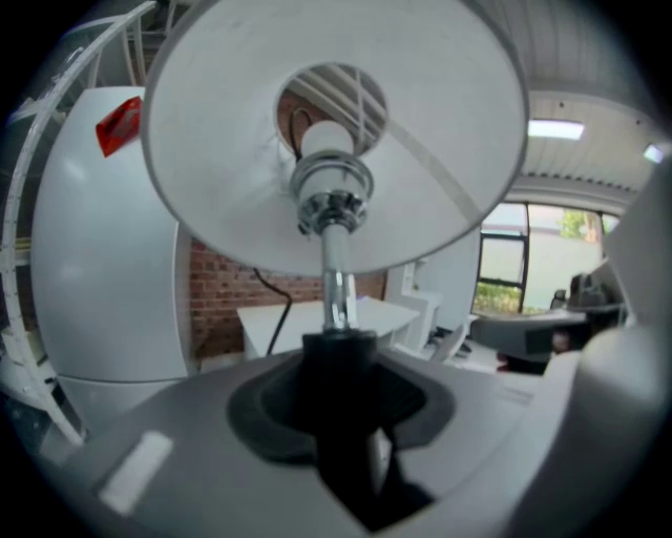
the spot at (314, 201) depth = 0.103 meters
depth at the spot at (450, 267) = 2.458 meters
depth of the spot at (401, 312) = 1.199 meters
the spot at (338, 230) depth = 0.106 meters
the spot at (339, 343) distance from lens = 0.074 meters
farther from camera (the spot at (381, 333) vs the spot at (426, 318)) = The spot at (426, 318)
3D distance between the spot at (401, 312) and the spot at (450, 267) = 1.994 meters
